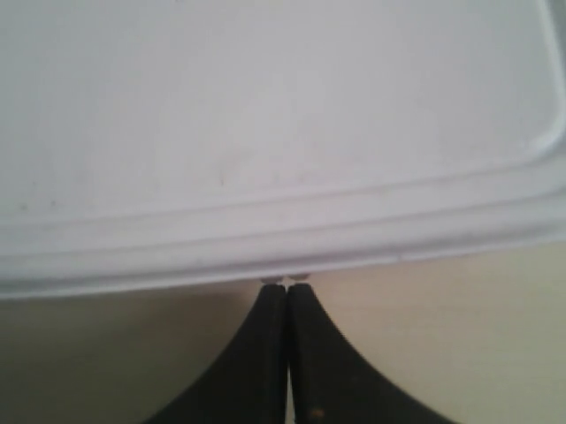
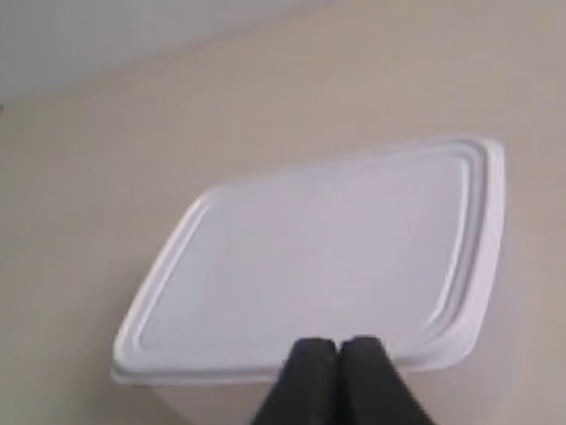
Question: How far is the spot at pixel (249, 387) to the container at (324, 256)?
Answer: Roughly 6.6 centimetres.

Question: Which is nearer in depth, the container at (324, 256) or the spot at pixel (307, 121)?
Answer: The container at (324, 256).

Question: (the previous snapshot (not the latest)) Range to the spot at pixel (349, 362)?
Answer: Roughly 7.8 centimetres.

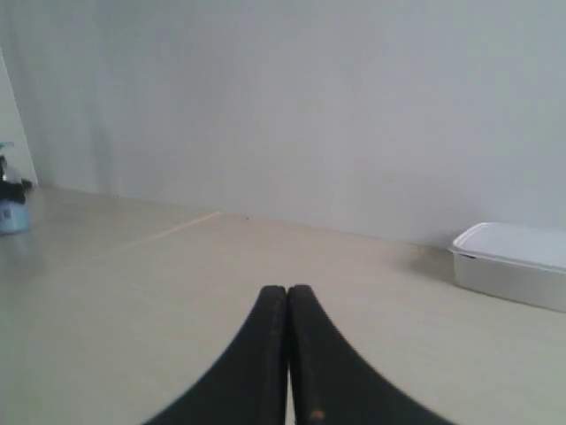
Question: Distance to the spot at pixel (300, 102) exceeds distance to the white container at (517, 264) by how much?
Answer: Roughly 31.9 centimetres.

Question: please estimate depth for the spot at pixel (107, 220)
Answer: Roughly 120.7 centimetres.

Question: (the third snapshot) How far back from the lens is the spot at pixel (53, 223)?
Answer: Roughly 124.1 centimetres.

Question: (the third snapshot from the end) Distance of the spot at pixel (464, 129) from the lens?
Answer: Roughly 14.9 centimetres.

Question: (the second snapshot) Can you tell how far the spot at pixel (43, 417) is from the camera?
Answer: Roughly 47.6 centimetres.

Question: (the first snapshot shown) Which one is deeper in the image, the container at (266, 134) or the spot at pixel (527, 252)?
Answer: The container at (266, 134).

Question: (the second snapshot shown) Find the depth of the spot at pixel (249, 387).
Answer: Roughly 33.3 centimetres.

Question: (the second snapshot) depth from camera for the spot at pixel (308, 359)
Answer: Roughly 10.8 centimetres.

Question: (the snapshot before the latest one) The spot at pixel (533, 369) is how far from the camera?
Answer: Roughly 32.5 centimetres.

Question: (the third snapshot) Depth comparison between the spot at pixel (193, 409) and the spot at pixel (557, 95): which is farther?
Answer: The spot at pixel (557, 95).

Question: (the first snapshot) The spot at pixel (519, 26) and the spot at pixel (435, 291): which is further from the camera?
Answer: The spot at pixel (519, 26).

